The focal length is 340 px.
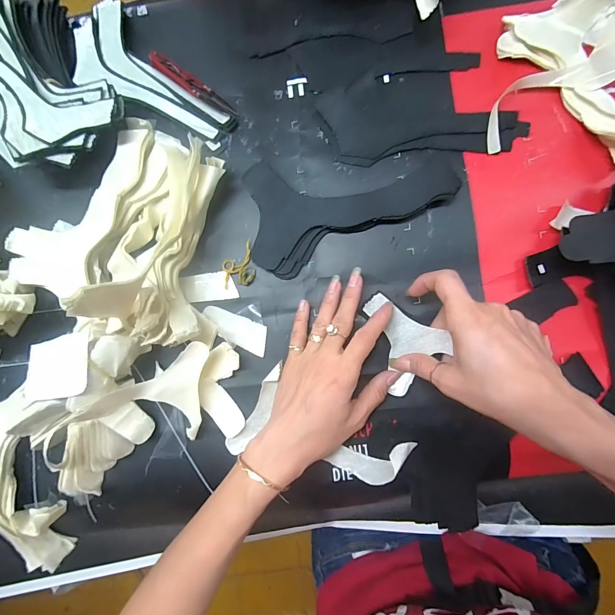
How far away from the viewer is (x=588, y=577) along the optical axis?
0.36 meters

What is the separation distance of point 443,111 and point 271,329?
10.62 inches

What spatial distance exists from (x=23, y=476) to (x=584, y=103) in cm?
63.0

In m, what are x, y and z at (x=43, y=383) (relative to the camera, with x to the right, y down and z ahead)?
(-0.217, 0.063, 0.277)

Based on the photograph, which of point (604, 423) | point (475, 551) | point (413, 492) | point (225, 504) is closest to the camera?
point (604, 423)

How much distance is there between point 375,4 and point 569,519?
1.846 ft

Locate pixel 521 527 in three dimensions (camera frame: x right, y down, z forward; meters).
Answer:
(0.231, 0.238, 0.363)

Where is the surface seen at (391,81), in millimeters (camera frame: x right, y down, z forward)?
(83, -223, 331)

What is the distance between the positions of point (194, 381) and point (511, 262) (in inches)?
12.37

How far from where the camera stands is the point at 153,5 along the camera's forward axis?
0.35m

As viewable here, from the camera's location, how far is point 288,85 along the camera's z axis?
337mm

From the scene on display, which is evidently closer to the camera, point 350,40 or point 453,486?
point 453,486

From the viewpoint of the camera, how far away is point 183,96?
33.3cm

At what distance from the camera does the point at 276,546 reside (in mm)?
1055

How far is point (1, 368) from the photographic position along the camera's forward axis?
343mm

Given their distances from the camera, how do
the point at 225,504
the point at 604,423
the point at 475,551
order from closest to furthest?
the point at 604,423
the point at 225,504
the point at 475,551

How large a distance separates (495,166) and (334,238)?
0.547 ft

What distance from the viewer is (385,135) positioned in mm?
324

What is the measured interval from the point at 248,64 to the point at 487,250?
301 millimetres

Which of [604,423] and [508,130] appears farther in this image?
[508,130]

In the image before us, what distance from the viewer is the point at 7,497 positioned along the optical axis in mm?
308

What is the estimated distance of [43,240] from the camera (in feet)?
1.06

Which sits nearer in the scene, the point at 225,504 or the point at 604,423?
the point at 604,423
